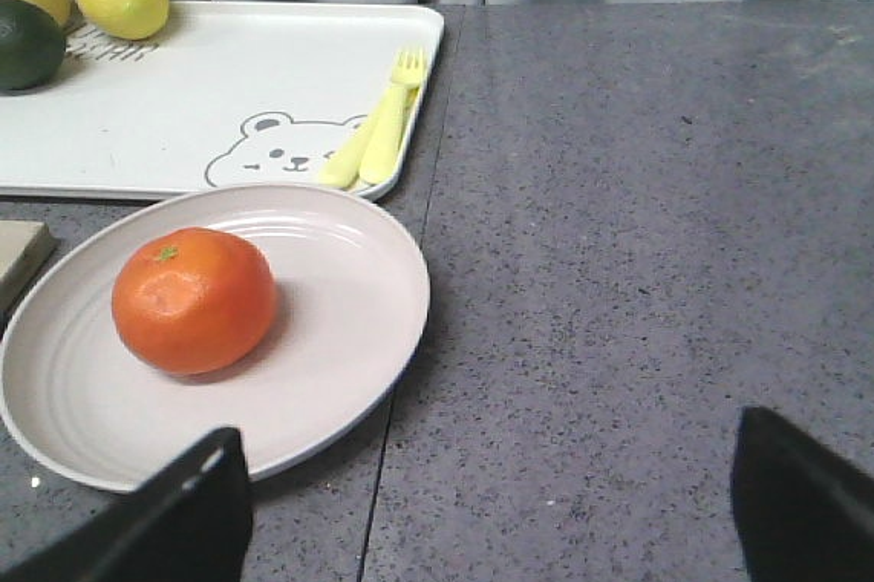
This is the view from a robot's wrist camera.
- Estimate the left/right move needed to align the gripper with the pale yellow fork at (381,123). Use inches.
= left: 3.0
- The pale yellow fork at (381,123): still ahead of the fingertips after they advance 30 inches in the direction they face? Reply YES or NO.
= NO
